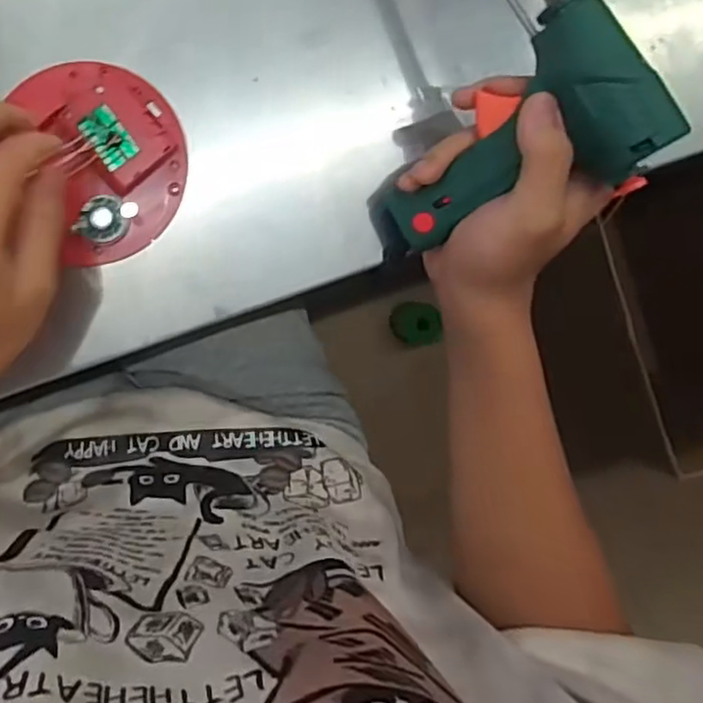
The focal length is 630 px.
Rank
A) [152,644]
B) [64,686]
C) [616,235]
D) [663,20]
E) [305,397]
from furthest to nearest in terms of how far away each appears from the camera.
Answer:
[616,235], [305,397], [663,20], [152,644], [64,686]

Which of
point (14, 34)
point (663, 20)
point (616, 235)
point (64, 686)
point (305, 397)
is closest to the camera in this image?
point (64, 686)

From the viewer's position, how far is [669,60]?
0.445 meters

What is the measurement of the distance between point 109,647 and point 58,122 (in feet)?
0.870

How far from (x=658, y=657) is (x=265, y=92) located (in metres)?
0.390

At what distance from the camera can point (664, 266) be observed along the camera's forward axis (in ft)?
3.818

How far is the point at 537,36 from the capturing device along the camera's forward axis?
32.6 cm

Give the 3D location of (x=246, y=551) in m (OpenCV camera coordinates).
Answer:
(-0.067, 0.112, 0.396)

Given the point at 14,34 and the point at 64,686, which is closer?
the point at 64,686

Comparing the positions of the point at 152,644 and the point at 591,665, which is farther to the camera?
the point at 591,665

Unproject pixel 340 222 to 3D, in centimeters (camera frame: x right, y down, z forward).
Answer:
(-1.0, -8.8, 42.0)

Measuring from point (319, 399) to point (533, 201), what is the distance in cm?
27.4

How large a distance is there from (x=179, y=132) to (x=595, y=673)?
36.5 centimetres

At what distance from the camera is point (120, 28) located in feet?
1.199

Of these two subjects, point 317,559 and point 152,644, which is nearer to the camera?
point 152,644

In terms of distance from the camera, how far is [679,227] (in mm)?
1113

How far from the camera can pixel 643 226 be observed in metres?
1.171

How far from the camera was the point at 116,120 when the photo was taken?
13.01 inches

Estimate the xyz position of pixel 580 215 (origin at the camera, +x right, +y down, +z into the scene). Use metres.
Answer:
(0.113, -0.074, 0.348)

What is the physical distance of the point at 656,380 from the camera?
127.3 cm

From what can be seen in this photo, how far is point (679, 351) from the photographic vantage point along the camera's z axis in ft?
3.945

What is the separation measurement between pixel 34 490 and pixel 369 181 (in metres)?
0.311

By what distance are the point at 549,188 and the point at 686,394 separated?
1023 millimetres
